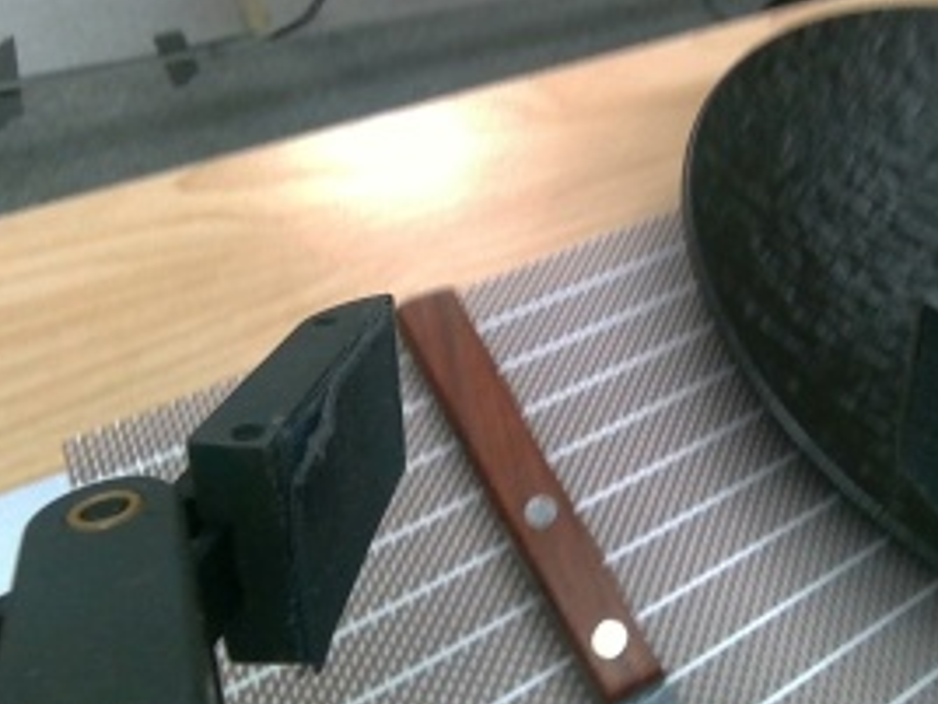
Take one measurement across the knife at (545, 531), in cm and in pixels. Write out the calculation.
Actual span: about 1.2 cm
Edge pixels: (519, 545), (575, 516)
Span in the image = sqrt((575 - 519)^2 + (545 - 516)^2) = 63 px
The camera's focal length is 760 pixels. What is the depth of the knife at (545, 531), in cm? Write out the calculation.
Distance from the camera = focal length * actual span / span in the image = 760 * 1.2 / 63 = 14.5 cm
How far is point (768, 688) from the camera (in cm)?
14.6
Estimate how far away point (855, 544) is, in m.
0.164
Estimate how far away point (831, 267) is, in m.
0.193
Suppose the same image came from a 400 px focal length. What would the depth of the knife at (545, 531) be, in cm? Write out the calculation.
Distance from the camera = focal length * actual span / span in the image = 400 * 1.2 / 63 = 7.6 cm
